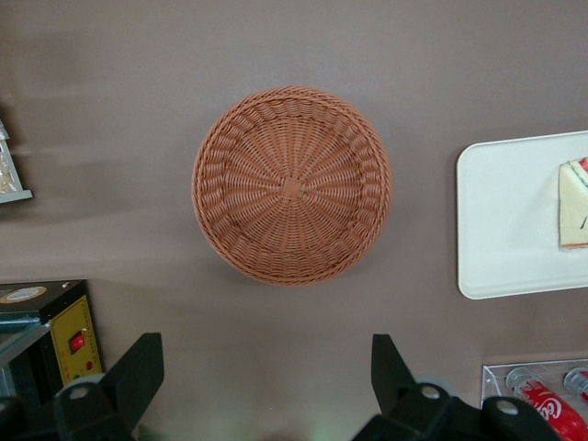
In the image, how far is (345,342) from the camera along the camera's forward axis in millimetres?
639

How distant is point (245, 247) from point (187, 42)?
32.0cm

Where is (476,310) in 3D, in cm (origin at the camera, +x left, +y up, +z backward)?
(-31.8, -15.0, -62.7)

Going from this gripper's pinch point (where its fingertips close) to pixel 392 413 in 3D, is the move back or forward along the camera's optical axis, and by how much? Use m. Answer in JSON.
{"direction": "back", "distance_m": 0.072}

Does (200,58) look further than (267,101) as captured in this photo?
Yes

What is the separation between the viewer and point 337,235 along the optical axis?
576 mm

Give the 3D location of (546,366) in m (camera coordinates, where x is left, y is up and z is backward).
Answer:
(-0.457, -0.258, -0.649)

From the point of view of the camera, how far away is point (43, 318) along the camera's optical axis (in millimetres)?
498

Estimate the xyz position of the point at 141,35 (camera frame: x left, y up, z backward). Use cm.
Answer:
(22.9, 28.0, -52.2)

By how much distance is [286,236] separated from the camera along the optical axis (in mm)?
582

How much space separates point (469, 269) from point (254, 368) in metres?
0.420

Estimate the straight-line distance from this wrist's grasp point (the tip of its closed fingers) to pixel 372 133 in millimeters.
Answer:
399

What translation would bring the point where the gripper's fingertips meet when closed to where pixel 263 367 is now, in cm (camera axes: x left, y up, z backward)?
(4.9, -20.7, -48.6)

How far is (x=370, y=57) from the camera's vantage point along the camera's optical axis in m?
0.531

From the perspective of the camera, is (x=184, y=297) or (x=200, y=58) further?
(x=184, y=297)

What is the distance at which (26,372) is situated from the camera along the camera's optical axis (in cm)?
50.0

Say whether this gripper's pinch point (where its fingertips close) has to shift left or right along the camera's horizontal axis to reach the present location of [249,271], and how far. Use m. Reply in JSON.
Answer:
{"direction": "left", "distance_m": 0.060}

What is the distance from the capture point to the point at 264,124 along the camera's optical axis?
21.16 inches

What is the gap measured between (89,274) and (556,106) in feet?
2.641

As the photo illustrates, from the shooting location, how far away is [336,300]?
24.44 inches

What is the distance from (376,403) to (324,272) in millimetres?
307

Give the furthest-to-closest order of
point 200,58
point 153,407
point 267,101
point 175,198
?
1. point 153,407
2. point 175,198
3. point 200,58
4. point 267,101

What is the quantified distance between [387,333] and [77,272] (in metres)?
0.549

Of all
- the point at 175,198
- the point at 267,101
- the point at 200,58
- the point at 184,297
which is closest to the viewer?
the point at 267,101

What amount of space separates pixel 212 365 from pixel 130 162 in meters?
0.382

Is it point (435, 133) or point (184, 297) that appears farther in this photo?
point (184, 297)

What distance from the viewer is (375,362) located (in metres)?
0.139
